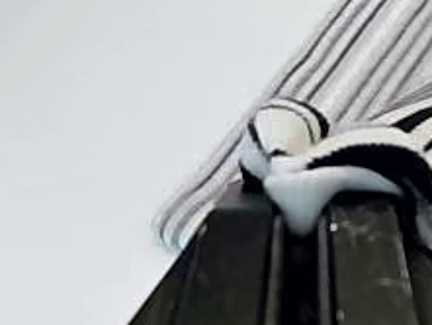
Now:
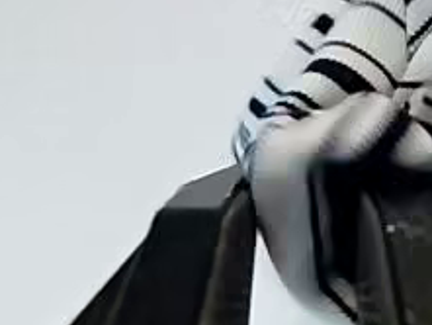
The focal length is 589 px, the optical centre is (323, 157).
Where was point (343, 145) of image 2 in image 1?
moved
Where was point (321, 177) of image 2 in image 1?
moved
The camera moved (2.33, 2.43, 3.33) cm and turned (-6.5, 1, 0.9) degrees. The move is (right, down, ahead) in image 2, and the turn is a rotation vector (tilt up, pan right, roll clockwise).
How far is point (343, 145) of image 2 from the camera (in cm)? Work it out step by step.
In image 1: it moved, so can't triangulate
Estimated depth: about 8.0 cm
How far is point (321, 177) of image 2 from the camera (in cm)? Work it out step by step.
In image 1: it moved, so can't triangulate
Estimated depth: about 8.1 cm
